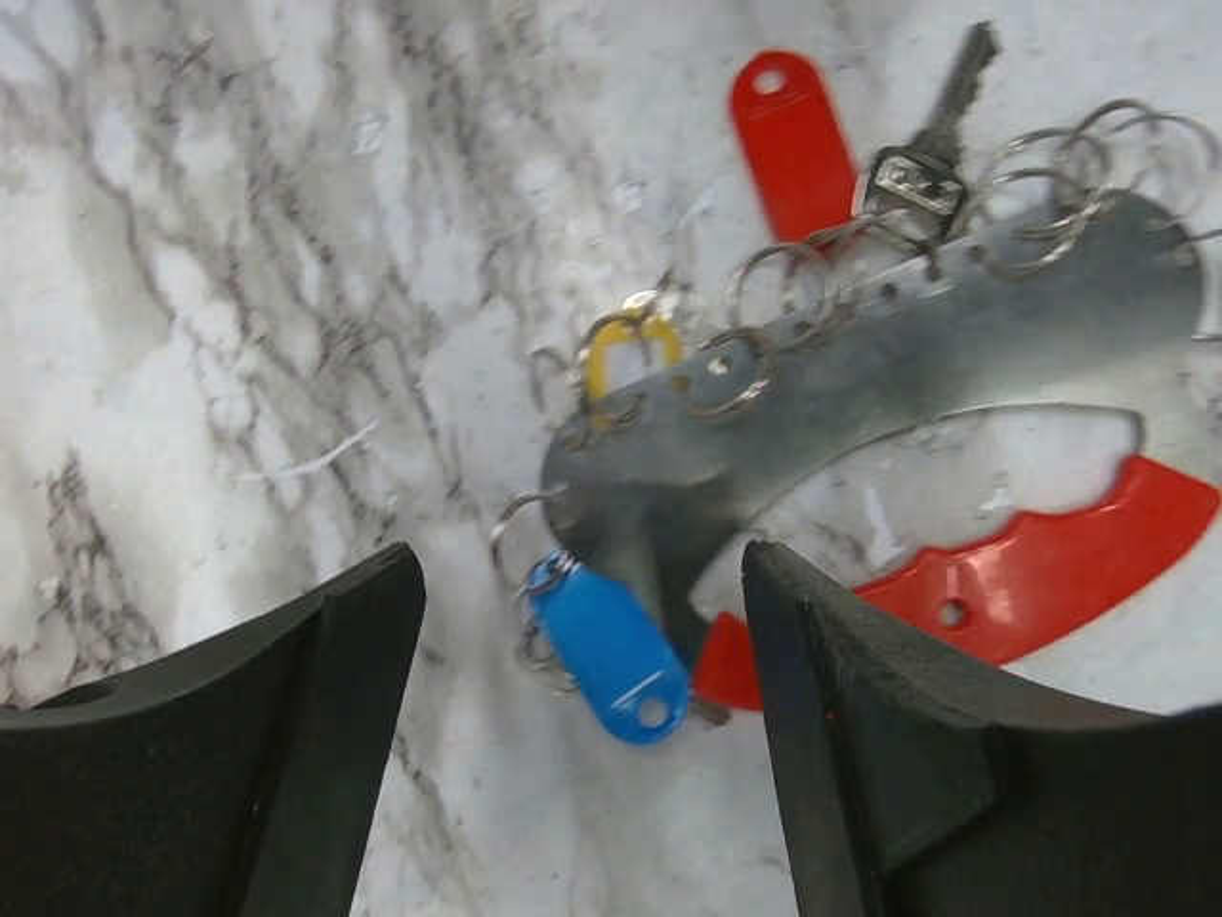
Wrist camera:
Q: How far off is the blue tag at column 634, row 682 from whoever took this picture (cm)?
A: Approximately 16.7 cm.
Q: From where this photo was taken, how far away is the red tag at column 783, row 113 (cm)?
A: The red tag at column 783, row 113 sits about 17.0 cm away.
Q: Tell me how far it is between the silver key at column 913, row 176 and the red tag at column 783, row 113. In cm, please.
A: About 3.3 cm apart.
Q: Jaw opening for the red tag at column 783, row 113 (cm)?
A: roughly 2.2 cm
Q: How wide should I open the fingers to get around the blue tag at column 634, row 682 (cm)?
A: 2.2 cm
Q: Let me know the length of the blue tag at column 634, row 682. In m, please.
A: That's around 0.048 m.
